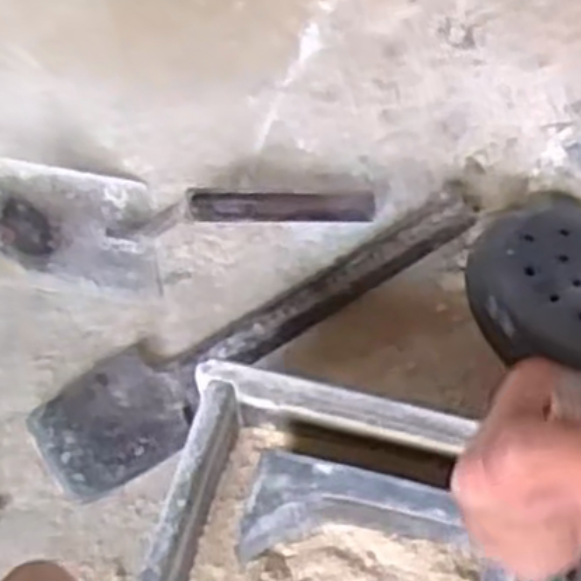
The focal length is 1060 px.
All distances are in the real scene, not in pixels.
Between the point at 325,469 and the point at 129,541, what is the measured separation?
0.618ft

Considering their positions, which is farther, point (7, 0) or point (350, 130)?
point (7, 0)

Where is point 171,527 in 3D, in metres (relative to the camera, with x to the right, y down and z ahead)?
(-0.061, 0.121, 0.542)

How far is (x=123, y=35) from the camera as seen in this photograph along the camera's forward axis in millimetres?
879

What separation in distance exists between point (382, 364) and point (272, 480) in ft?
0.644

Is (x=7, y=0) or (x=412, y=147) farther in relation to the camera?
(x=7, y=0)

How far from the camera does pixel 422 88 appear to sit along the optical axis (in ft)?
2.773

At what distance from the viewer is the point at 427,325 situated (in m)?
0.740

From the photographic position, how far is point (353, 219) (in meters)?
0.773

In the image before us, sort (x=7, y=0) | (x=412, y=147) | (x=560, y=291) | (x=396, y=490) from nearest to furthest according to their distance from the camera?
(x=396, y=490)
(x=560, y=291)
(x=412, y=147)
(x=7, y=0)

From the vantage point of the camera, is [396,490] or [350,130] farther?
[350,130]

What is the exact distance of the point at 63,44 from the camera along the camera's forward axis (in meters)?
0.871

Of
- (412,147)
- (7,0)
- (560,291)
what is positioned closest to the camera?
(560,291)

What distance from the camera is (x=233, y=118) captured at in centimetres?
83.9

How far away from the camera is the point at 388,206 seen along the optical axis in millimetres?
793

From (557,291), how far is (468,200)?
148 mm

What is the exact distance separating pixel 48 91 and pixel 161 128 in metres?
0.092

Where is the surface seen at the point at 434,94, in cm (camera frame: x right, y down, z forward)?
(11.5, -15.5, 84.2)

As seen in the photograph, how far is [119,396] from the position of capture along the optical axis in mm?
707

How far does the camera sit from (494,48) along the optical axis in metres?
0.864

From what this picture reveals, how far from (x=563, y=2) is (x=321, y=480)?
0.526 m

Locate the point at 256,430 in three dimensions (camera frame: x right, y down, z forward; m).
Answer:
(-0.020, 0.083, 0.623)

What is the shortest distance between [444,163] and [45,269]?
304 millimetres
